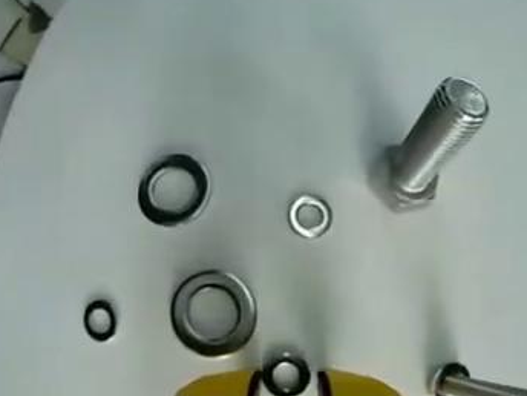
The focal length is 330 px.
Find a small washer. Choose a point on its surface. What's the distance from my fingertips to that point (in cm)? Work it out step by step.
Where the fingertips would meet: at (284, 377), depth ≈ 12.5 cm
Small washer: at (308, 201), depth ≈ 14.3 cm
Ahead = object depth - fingertip depth = 14.3 - 12.5 = 1.8 cm
Right of the fingertips ≈ 1.1 cm
Down from the fingertips ≈ -7.4 cm
Straight-line distance = √(ahead² + right² + down²) = √(1.8² + 1.1² + (-7.4)²) = 7.7 cm
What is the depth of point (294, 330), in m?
0.13
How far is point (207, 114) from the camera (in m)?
0.16
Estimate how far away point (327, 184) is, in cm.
14.6
